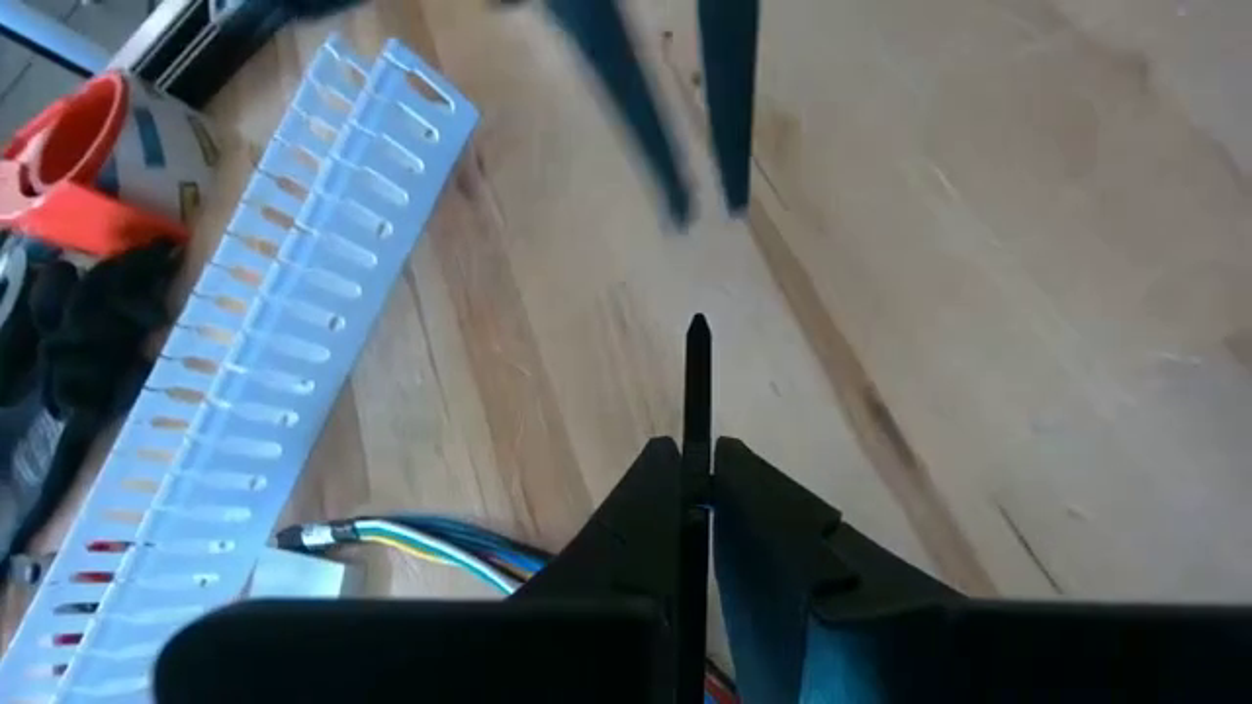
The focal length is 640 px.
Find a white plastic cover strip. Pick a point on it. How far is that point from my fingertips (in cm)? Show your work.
Where the fingertips would meet: at (689, 469), depth ≈ 11.0 cm
White plastic cover strip: at (171, 528), depth ≈ 22.9 cm
Forward = object depth - fingertip depth = 22.9 - 11.0 = 11.9 cm
Right of the fingertips ≈ -17.8 cm
Down from the fingertips ≈ 4.3 cm
Straight-line distance = sqrt(forward^2 + right^2 + down^2) = sqrt(11.9^2 + (-17.8)^2 + 4.3^2) = 21.8 cm
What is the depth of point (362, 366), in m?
0.263
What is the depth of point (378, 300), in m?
0.263
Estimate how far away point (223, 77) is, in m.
0.409
